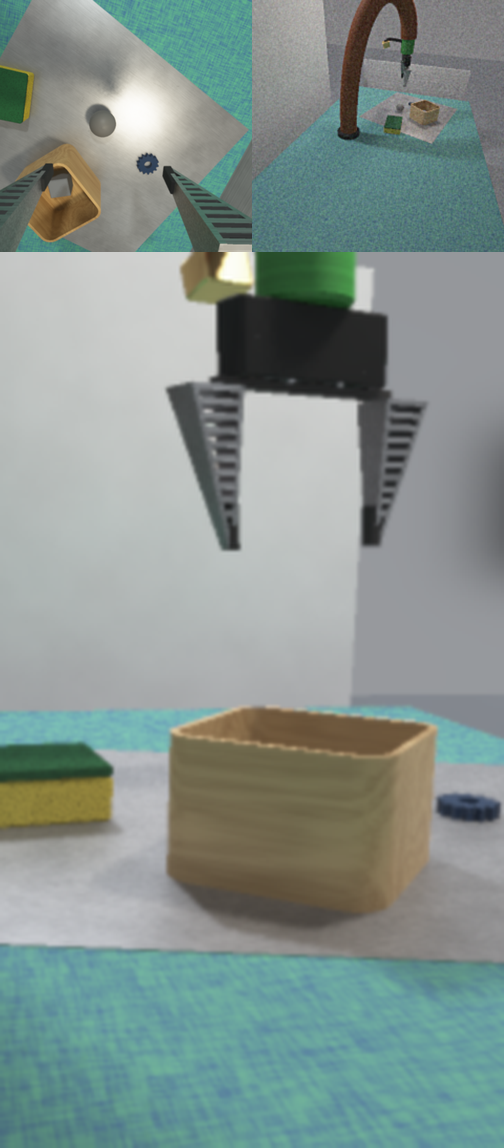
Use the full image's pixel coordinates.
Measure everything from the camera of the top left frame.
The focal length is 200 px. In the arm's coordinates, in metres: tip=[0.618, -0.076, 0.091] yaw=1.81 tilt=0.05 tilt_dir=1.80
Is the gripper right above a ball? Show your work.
Ball: at (102, 123)
Going straight down, the gripper lands at: (105, 129)
Error right in the picture ≈ -0.005 m
Error up in the picture ≈ 0.009 m
Picture right, in the arm's axes = (cos(yaw), sin(yaw)) = (cos(1.81), sin(1.81)) = (-0.237, 0.972)
Picture up, in the arm's axes = (-sin(yaw), cos(yaw)) = (-0.972, -0.237)
Move = error right × picture right + error up × picture up = -0.005 × (-0.237, 0.972) + 0.009 × (-0.972, -0.237) = (-0.008, -0.007) m
Target = tip + move = (0.618, -0.076) + (-0.008, -0.007) = (0.610, -0.083) m
Length of the move = √((-0.008)² + (-0.007)²) = 0.011 m
Lined up (within 0.02 m)? 0.011 < 0.02, so yes
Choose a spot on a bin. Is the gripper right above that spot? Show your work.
Bin: at (66, 209)
Going straight down, the gripper lands at: (105, 129)
Error right in the picture ≈ -0.065 m
Error up in the picture ≈ -0.157 m
Picture right, in the arm's axes = (cos(yaw), sin(yaw)) = (cos(1.81), sin(1.81)) = (-0.237, 0.972)
Picture up, in the arm's axes = (-sin(yaw), cos(yaw)) = (-0.972, -0.237)
Move = error right × picture right + error up × picture up = -0.065 × (-0.237, 0.972) + (-0.157) × (-0.972, -0.237) = (0.168, -0.026) m
Target = tip + move = (0.618, -0.076) + (0.168, -0.026) = (0.786, -0.102) m
Length of the move = √(0.168² + (-0.026)²) = 0.170 m
Lined up (within 0.02 m)? 0.170 ≥ 0.02, so no
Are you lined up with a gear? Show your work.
Gear: at (150, 166)
Going straight down, the gripper lands at: (105, 129)
Error right in the picture ≈ 0.077 m
Error up in the picture ≈ -0.075 m
Picture right, in the arm's axes = (cos(yaw), sin(yaw)) = (cos(1.81), sin(1.81)) = (-0.237, 0.972)
Picture up, in the arm's axes = (-sin(yaw), cos(yaw)) = (-0.972, -0.237)
Move = error right × picture right + error up × picture up = 0.077 × (-0.237, 0.972) + (-0.075) × (-0.972, -0.237) = (0.055, 0.093) m
Target = tip + move = (0.618, -0.076) + (0.055, 0.093) = (0.673, 0.017) m
Length of the move = √(0.055² + 0.093²) = 0.108 m
Lined up (within 0.02 m)? 0.108 ≥ 0.02, so no
